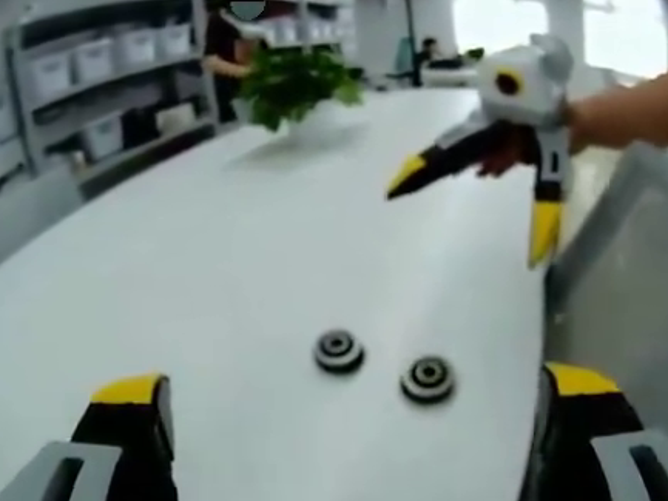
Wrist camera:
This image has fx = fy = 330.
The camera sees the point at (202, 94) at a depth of 2620 millimetres.
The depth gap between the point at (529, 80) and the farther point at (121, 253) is 331 millimetres.
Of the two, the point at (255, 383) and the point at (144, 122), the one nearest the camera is the point at (255, 383).
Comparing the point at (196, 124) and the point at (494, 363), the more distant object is the point at (196, 124).
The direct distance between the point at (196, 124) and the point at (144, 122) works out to 420 millimetres.
